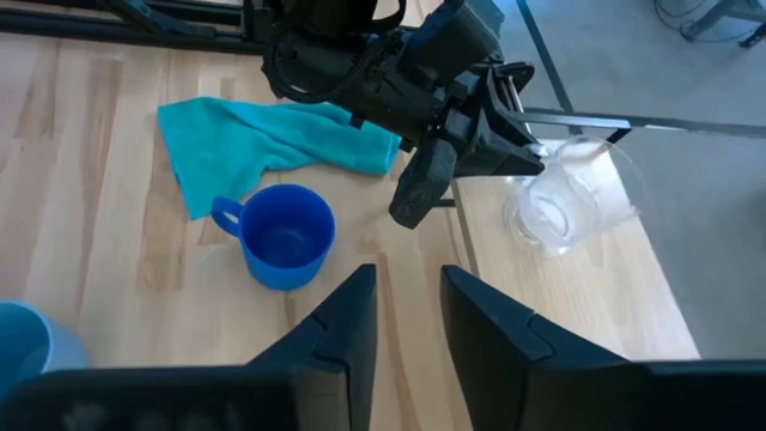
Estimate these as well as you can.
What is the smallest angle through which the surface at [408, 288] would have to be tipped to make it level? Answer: 0°
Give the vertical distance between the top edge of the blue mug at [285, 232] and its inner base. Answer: 89mm
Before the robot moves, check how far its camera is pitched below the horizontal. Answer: 60°
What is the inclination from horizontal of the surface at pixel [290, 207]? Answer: 83°
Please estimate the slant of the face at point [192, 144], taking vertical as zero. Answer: 84°
